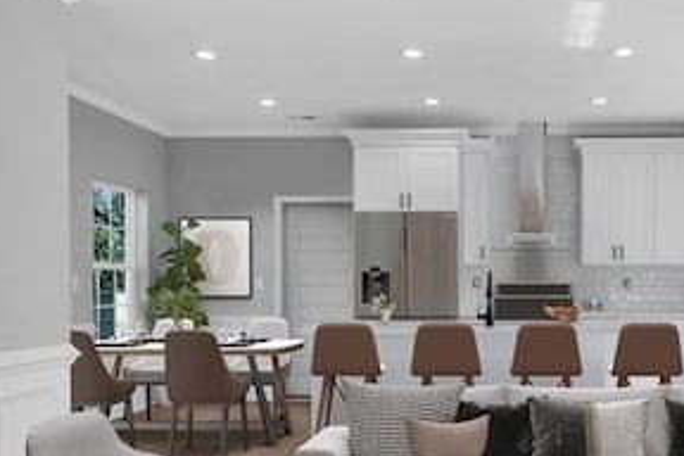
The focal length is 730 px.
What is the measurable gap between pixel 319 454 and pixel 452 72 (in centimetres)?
337

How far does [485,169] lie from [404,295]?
4.92 ft

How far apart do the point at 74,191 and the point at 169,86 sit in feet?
3.93

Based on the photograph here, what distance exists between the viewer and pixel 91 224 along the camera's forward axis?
269 inches

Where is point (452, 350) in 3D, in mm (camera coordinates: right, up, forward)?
(731, -805, 4716)

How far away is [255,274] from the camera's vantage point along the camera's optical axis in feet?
26.2

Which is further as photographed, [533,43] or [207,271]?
[207,271]

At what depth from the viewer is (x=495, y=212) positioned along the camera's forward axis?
7376 millimetres

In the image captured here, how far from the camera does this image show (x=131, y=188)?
7655 millimetres

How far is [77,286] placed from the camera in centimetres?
667

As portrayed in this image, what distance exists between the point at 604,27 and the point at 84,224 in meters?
4.56

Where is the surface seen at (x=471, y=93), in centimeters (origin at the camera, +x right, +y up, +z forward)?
(112, 113, 622)

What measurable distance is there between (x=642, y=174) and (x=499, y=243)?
1.57 metres

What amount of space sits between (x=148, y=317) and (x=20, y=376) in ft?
12.5

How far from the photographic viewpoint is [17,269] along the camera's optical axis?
4.10m

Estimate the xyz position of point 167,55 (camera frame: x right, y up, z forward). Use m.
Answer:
(-1.16, 1.18, 5.63)

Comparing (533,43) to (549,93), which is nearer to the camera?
(533,43)

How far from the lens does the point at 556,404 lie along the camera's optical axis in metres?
3.32

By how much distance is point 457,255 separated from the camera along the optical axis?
6.97 meters

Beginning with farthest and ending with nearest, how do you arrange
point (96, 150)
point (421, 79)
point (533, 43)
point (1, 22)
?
1. point (96, 150)
2. point (421, 79)
3. point (533, 43)
4. point (1, 22)

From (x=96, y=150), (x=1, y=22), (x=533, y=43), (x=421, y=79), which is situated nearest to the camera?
(x=1, y=22)

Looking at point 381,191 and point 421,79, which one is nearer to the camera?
point 421,79

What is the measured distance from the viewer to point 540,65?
530cm
